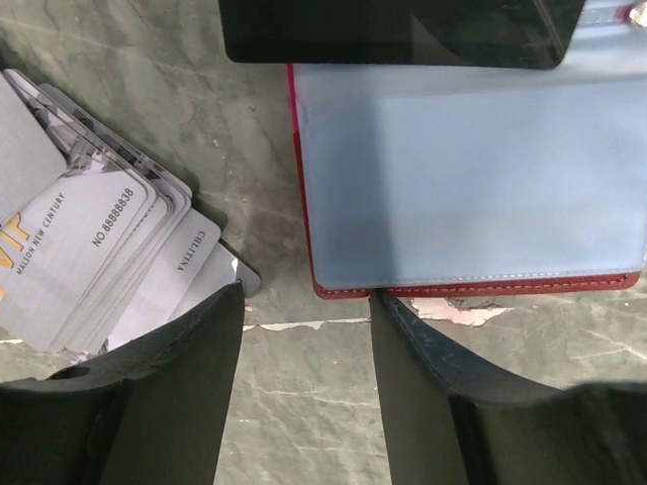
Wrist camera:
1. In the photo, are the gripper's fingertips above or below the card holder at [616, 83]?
below
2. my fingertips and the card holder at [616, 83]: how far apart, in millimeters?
106 mm
